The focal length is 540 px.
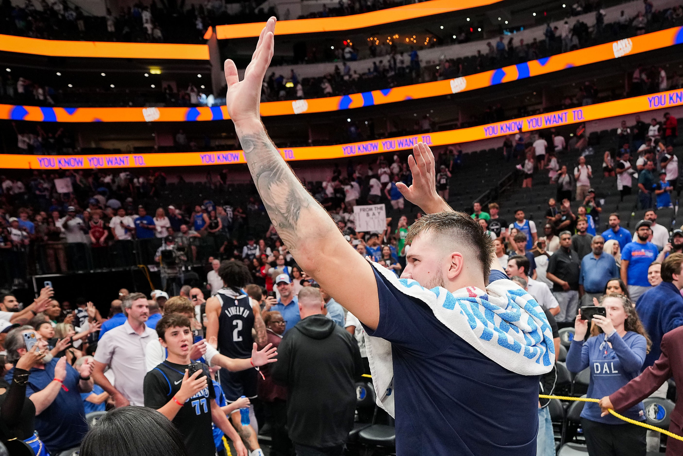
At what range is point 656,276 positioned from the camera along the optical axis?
6352mm

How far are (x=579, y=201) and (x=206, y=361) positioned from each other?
12246 millimetres

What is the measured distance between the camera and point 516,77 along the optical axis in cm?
2272

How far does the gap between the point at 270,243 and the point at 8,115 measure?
44.5 ft

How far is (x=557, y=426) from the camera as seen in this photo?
595 centimetres

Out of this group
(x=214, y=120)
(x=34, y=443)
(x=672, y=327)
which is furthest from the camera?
(x=214, y=120)

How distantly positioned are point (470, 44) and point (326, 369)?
1022 inches

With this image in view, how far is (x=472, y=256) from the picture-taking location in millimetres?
1619

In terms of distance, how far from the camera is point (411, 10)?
2770cm

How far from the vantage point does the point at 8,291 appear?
336 inches

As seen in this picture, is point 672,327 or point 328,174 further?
point 328,174

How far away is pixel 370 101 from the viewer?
25.5 m

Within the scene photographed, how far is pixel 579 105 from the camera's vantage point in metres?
21.0

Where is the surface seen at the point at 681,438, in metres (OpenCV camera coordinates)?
(1.94, 1.20, 3.05)

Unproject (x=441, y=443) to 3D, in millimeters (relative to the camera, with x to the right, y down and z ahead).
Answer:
(272, 582, 1451)

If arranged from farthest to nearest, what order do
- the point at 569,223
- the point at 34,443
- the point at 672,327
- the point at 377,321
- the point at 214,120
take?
the point at 214,120 > the point at 569,223 > the point at 672,327 > the point at 34,443 > the point at 377,321

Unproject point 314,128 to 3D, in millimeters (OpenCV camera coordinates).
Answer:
(-1512, -5580, 29922)

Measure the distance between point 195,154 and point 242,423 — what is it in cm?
2253

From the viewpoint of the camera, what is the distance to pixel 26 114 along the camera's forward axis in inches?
881

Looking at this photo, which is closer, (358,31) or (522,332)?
(522,332)

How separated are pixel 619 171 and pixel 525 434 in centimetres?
1361

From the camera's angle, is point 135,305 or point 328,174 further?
point 328,174

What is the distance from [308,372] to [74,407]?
1.80 meters
